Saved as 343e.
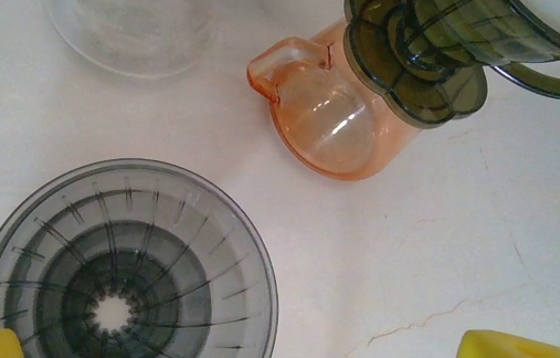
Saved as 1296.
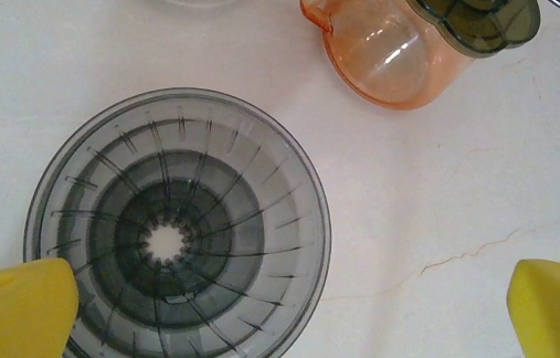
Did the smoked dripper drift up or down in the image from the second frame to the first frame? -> Down
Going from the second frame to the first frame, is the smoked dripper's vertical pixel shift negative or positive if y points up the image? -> Negative
